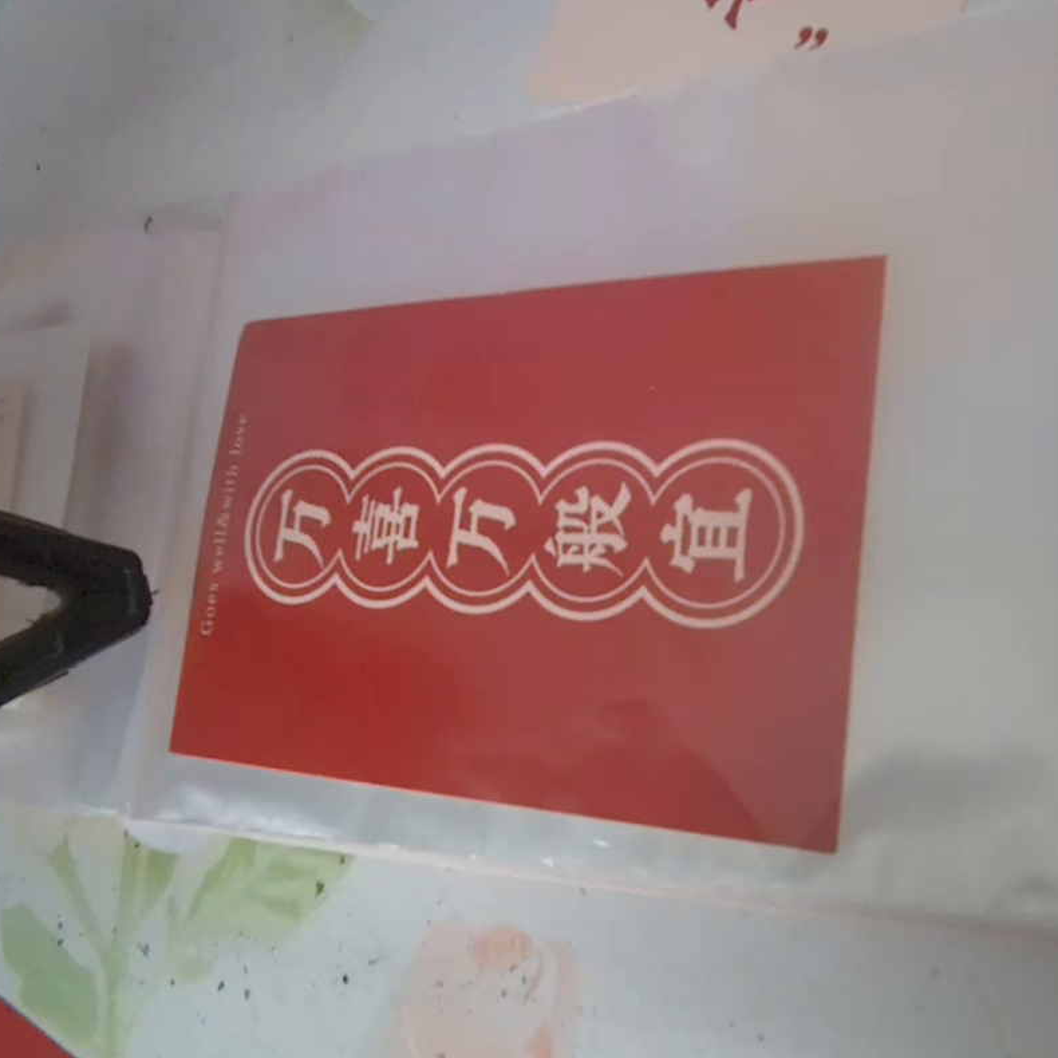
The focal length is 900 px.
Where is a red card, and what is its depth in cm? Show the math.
Position in the image: (540, 494)
Opposite edges: (503, 803), (546, 289)
Size in pixels = sqrt((546 - 503)^2 + (803 - 289)^2) = 516 px
True size ≈ 9.7 cm
Distance = focal length * true size / size in pixels = 900 * 9.7 / 516 = 16.9 cm
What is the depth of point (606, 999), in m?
0.17
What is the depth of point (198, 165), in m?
0.26
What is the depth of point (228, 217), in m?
0.24
